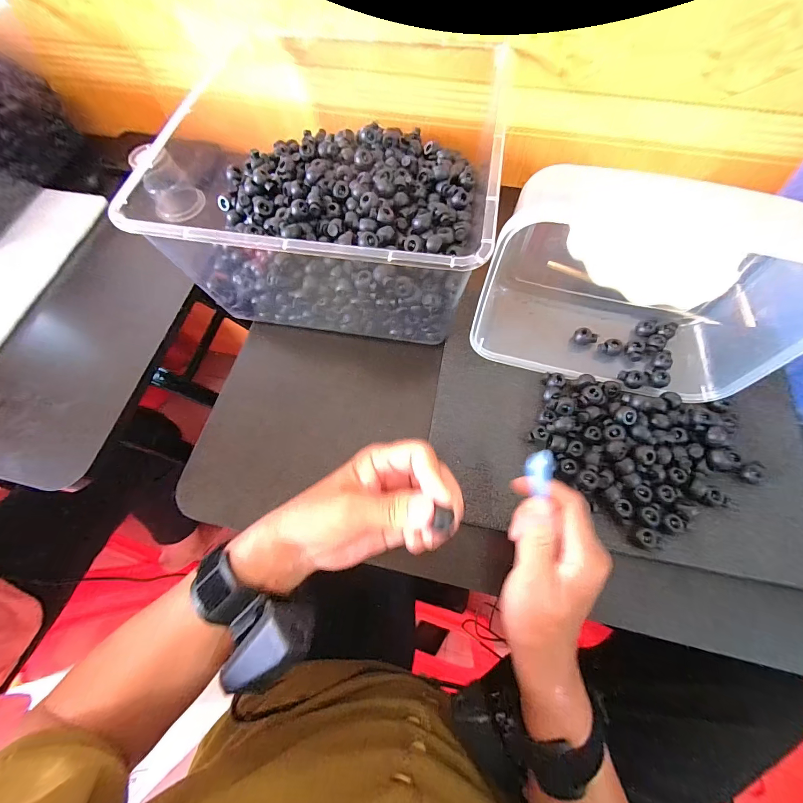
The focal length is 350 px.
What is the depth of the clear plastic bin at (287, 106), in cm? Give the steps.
Edge pixels: (109, 202), (500, 200)
Real size ≈ 42.2 cm
Size in pixels = sqrt((500 - 109)^2 + (202 - 200)^2) = 391 px
Distance = focal length * real size / size in pixels = 350 * 42.2 / 391 = 37.8 cm
